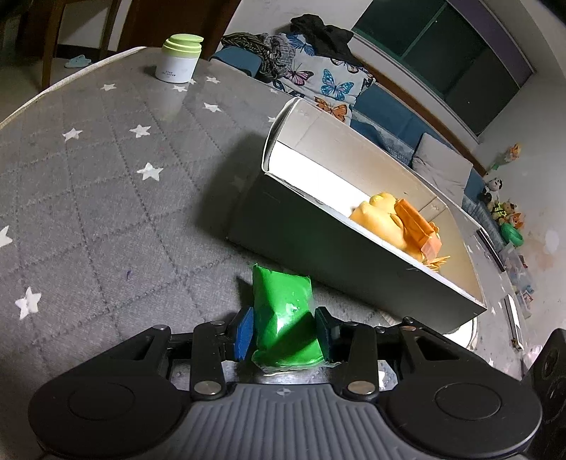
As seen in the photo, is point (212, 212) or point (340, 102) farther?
point (340, 102)

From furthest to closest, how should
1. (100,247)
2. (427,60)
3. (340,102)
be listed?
(427,60)
(340,102)
(100,247)

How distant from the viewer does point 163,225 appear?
183 millimetres

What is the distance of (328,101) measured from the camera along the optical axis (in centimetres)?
137.9

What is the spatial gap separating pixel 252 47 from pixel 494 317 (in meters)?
1.505

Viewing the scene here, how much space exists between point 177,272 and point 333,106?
154.8 centimetres

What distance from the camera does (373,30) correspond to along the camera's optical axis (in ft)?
5.685

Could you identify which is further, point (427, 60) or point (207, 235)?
point (427, 60)

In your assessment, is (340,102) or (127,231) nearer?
(127,231)

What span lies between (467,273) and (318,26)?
66.88 inches

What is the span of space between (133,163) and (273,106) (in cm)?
29.9

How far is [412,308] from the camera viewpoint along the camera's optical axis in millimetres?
231

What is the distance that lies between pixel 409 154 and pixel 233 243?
2086 millimetres

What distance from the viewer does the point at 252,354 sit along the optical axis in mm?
154

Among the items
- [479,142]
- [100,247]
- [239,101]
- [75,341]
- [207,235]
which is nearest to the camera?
[75,341]

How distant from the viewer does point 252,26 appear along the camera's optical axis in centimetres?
134.6

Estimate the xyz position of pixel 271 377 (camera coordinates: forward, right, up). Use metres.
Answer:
(0.150, -0.008, -0.080)

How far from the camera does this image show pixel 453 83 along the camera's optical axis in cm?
197.5

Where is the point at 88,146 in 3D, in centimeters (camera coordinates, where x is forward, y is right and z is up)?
(18.4, -18.6, 9.7)

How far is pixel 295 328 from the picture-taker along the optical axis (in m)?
0.147

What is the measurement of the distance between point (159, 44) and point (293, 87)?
4.426 feet

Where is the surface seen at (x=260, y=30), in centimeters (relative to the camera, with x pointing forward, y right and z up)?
(137.0, -17.6, 153.0)

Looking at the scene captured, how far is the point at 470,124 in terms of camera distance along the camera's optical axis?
2.271 m
